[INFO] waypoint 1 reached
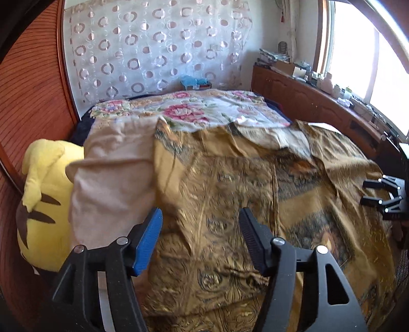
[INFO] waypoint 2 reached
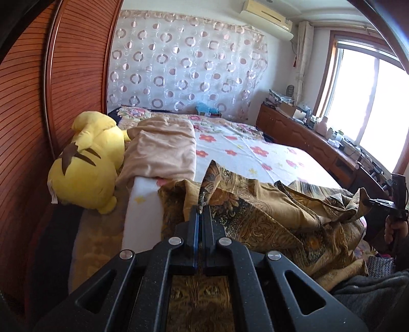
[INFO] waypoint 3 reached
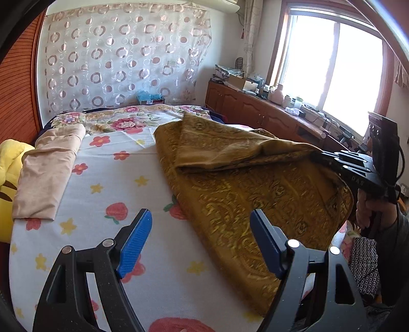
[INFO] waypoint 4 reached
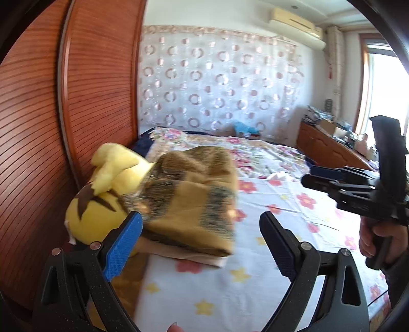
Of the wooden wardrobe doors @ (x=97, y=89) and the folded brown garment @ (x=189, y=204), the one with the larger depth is the wooden wardrobe doors.
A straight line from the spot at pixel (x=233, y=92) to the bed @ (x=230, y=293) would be 194.4 cm long.
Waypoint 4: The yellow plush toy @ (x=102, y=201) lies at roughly 34.8 cm from the camera.
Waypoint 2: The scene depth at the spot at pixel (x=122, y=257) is 6.4 cm.
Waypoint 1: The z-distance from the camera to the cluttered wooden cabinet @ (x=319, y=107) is 103.3 cm.
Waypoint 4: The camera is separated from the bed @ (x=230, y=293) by 15.2 cm.
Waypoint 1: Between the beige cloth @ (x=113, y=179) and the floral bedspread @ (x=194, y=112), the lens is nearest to the beige cloth.
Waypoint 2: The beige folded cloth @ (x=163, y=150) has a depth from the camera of 31.7 cm.
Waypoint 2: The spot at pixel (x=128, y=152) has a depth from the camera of 33.2 cm.
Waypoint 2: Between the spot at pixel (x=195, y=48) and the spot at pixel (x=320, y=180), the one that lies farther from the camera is the spot at pixel (x=195, y=48).
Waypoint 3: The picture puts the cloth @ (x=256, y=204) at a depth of 19.7 cm.
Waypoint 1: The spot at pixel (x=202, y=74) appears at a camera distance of 162.1 cm.
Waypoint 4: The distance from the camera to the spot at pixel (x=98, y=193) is 35.4 cm.
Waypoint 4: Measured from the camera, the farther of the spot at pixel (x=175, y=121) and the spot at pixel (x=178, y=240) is the spot at pixel (x=175, y=121).
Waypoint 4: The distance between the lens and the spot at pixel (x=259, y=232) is 24.1 cm.
